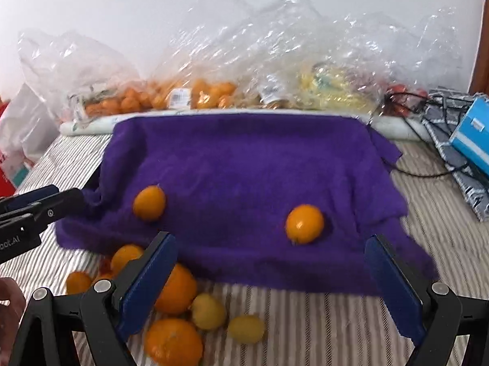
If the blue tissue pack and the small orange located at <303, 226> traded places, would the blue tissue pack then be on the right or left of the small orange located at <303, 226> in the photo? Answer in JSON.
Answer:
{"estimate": "left"}
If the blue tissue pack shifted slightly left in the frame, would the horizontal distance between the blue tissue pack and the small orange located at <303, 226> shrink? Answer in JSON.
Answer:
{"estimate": "yes"}
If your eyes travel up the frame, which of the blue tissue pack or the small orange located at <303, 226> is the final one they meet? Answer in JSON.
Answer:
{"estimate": "the blue tissue pack"}
